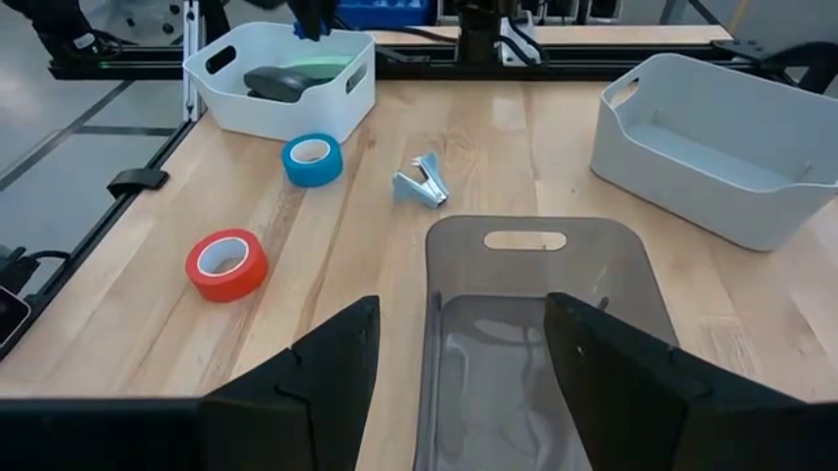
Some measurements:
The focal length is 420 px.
The blue tape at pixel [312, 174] narrower than 3.4 centimetres?
(1) Yes
(2) No
Answer: 2
Which way across the photo must the blue tape be dragged so that it reaches the grey bin at pixel [716, 143]? Choose right or left.
(1) right
(2) left
Answer: 1
